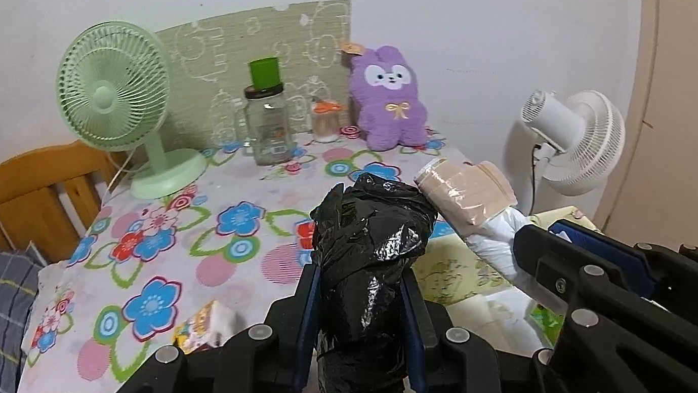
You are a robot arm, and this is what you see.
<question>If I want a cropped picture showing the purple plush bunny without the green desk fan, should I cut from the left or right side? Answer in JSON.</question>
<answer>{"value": "left"}</answer>
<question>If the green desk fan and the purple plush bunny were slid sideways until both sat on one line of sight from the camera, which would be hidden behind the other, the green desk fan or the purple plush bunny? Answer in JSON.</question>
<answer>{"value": "the purple plush bunny"}</answer>
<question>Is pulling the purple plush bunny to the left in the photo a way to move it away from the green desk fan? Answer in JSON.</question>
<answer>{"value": "no"}</answer>
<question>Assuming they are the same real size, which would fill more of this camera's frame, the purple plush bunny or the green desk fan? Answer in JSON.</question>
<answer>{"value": "the green desk fan"}</answer>
